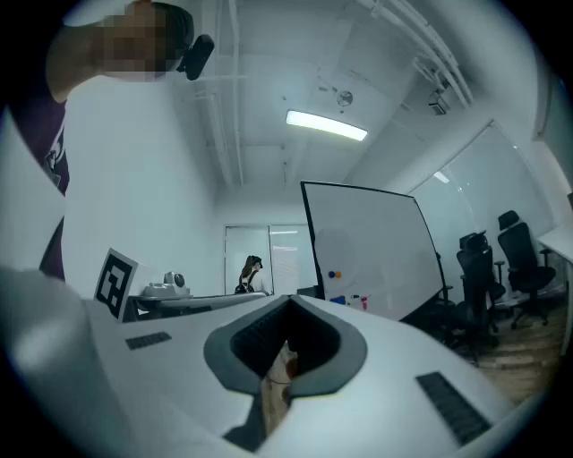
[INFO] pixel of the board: (367, 250)
